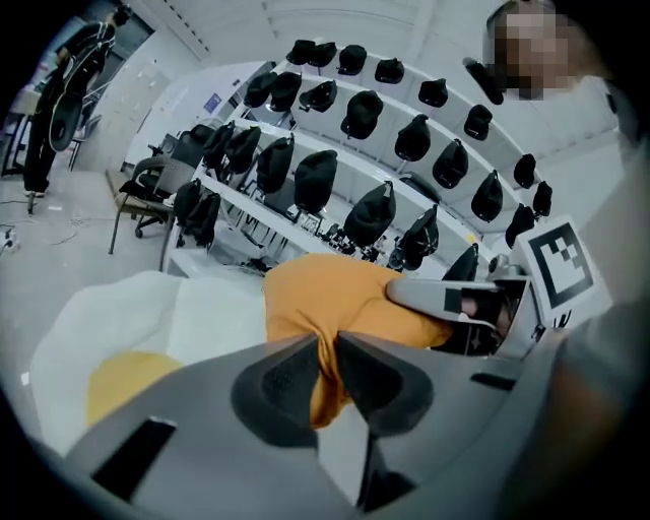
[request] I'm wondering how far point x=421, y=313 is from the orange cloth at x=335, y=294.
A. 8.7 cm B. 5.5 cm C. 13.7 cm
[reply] A. 8.7 cm
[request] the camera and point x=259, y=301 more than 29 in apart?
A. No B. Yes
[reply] A. No
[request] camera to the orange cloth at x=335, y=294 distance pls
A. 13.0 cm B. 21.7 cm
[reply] A. 13.0 cm
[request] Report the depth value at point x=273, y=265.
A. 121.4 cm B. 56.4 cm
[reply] A. 121.4 cm
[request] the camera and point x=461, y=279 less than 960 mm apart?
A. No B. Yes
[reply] B. Yes
